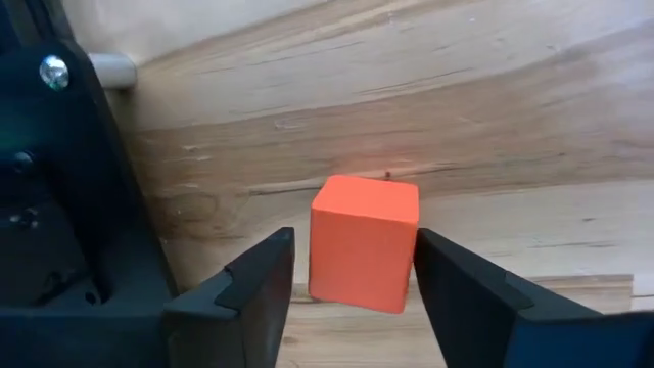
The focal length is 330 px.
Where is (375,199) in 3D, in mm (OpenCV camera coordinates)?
(14, 4, 102)

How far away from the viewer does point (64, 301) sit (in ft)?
0.351

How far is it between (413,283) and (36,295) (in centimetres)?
12.4

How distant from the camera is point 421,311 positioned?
0.434 feet

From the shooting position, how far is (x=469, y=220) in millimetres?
114

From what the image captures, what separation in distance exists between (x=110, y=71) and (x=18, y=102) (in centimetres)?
2.9

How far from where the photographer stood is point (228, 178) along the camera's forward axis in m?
0.134

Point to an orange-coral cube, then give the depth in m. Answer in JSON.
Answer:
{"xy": [364, 240], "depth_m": 0.095}

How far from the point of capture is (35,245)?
0.101m

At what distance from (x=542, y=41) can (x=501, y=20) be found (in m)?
0.013

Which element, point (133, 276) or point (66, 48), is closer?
point (66, 48)

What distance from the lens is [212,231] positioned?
0.478ft

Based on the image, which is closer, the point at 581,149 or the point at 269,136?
the point at 581,149

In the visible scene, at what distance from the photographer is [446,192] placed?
0.113 meters

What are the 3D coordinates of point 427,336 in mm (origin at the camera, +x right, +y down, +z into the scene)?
(41, 62, 136)

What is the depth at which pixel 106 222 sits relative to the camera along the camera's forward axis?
120mm

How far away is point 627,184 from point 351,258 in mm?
86
